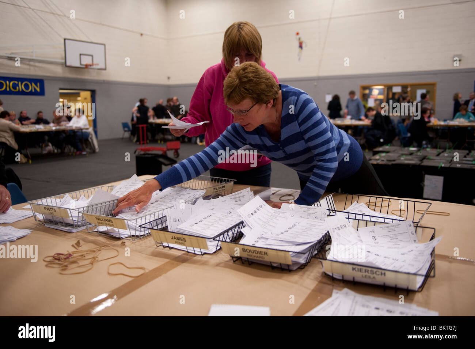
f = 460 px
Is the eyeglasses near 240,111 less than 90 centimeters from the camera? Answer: no
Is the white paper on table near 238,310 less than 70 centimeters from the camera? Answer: no
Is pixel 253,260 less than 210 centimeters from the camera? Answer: yes
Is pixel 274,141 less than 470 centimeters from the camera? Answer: yes
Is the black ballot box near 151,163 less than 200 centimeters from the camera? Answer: no
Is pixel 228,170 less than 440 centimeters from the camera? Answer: yes
